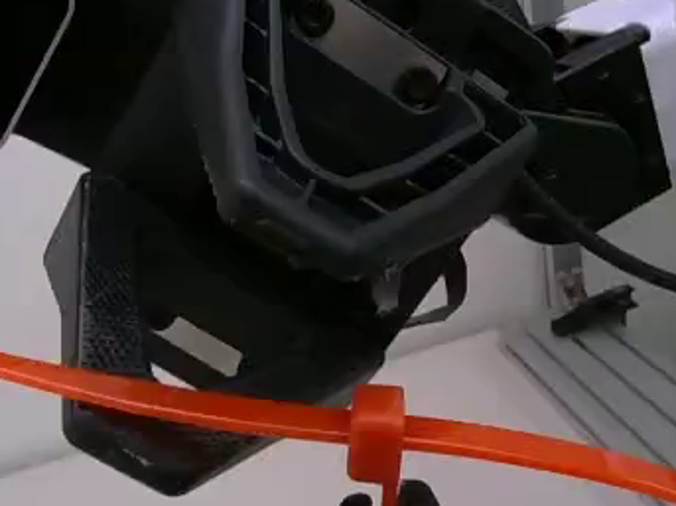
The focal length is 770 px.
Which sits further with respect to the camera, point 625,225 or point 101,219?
point 625,225

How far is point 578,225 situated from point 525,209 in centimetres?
1.7

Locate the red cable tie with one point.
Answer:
[564, 463]

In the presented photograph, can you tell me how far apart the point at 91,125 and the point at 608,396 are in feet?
2.263

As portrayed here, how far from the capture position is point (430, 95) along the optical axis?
0.137 metres

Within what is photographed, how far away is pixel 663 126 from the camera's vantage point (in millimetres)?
260

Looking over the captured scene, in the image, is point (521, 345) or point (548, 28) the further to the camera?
point (521, 345)

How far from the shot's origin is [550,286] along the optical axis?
947 mm

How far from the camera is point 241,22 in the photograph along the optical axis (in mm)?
107

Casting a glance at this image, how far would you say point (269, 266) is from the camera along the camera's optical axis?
154 millimetres

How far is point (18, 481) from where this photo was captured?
88.4 cm

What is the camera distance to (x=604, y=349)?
0.832 meters

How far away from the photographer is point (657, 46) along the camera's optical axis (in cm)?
25.1

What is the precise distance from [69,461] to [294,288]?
2.753 ft

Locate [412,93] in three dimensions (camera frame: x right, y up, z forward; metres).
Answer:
(0.014, 0.029, 0.138)

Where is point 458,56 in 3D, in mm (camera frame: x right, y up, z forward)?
(26, 43, 165)

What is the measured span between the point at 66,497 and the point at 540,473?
0.502 meters
